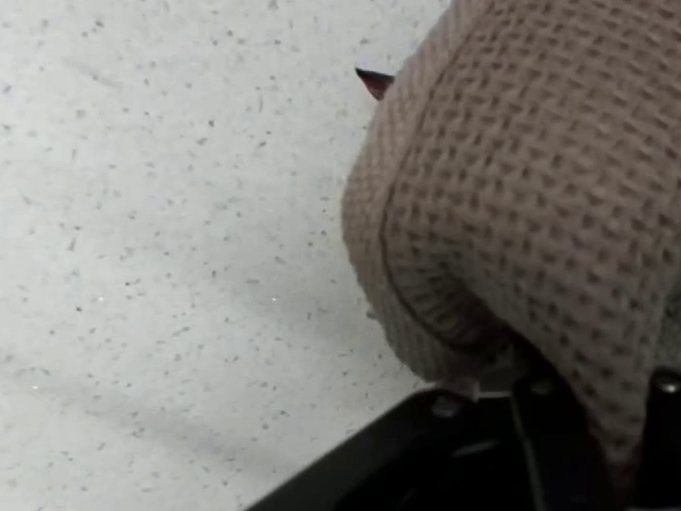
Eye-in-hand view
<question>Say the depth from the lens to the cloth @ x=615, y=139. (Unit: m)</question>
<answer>~0.114 m</answer>
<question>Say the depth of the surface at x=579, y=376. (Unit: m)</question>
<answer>~0.118 m</answer>
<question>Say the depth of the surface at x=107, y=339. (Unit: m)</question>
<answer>~0.287 m</answer>
